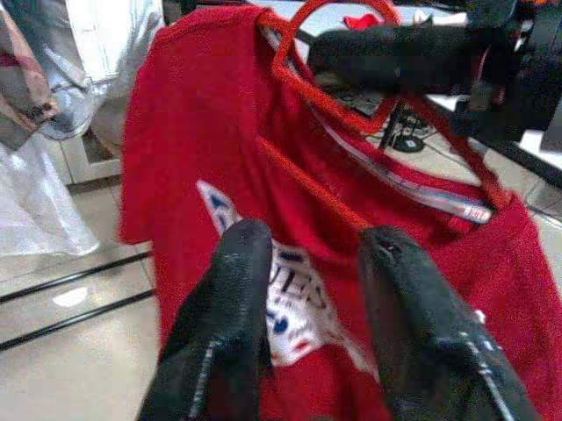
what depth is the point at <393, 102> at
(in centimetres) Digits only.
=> 17.8
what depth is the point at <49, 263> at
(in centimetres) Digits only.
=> 92.0
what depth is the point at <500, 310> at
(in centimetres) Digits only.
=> 17.8
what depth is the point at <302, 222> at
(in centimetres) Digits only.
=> 24.5
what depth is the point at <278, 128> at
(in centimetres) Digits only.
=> 23.3
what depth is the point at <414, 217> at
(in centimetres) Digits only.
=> 19.8
